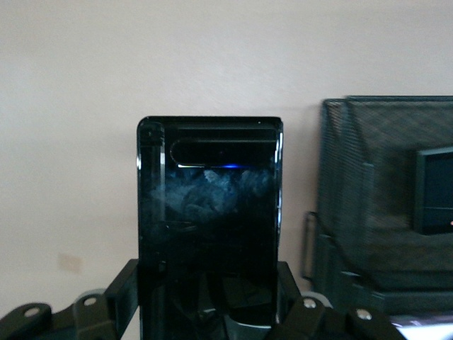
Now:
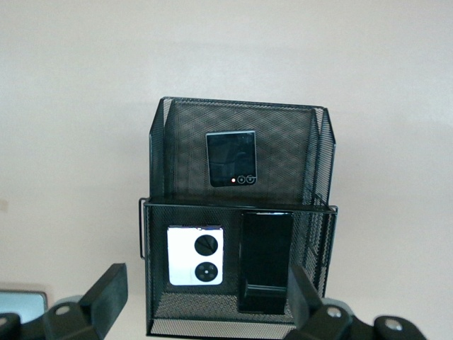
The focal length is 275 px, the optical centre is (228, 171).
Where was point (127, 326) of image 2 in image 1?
out of view
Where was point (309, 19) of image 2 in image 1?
out of view
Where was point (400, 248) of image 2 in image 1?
out of view
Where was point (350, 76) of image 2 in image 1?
out of view
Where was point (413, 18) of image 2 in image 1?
out of view
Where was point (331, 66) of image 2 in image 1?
out of view
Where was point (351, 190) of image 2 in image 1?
out of view
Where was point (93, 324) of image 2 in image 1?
on the gripper
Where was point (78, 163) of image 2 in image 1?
hidden
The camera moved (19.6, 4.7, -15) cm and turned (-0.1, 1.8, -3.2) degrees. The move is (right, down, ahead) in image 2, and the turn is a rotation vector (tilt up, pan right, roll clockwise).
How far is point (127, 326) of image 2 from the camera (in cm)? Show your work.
Same point in image 1: out of view, so can't triangulate
Estimated depth ≈ 55.9 cm
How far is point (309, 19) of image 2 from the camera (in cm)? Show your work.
Same point in image 1: out of view, so can't triangulate
Estimated depth ≈ 44.2 cm
